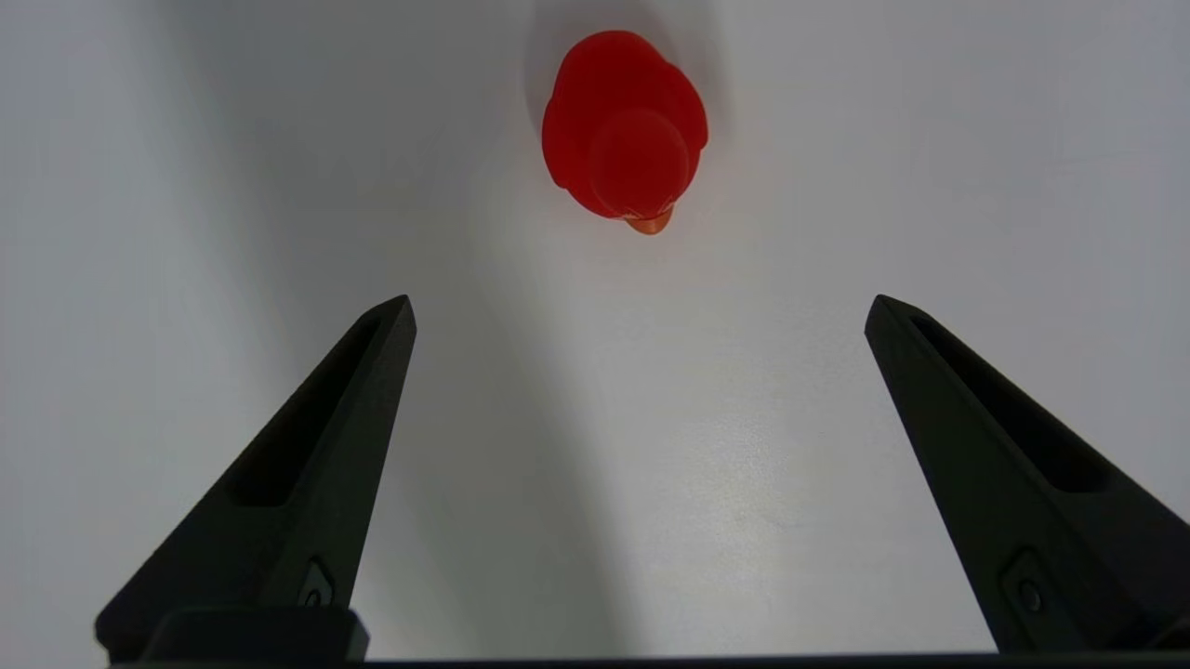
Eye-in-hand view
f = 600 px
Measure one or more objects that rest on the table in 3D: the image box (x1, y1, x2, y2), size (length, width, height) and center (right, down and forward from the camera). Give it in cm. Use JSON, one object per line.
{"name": "red rubber duck", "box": [542, 31, 708, 235], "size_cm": [4.3, 4.2, 4.5], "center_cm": [0.7, -5.6, 16.6]}

